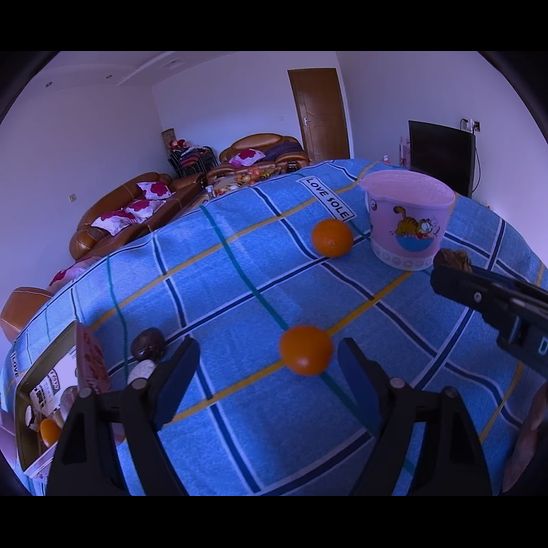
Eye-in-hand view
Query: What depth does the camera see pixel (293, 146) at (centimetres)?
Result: 267.3 centimetres.
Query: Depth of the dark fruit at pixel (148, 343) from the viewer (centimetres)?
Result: That's 15.7 centimetres.
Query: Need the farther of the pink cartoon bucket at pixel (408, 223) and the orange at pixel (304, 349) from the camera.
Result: The pink cartoon bucket, I'd say.
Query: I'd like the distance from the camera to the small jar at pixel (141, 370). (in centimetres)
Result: Estimated at 13.2 centimetres.
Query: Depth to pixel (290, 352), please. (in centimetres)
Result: 13.1 centimetres or so.
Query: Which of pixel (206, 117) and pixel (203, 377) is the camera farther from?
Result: It would be pixel (206, 117).
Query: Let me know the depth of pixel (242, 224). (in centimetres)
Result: Somewhere near 24.3 centimetres.
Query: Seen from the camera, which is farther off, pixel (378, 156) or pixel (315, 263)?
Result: Pixel (378, 156) is the farther one.
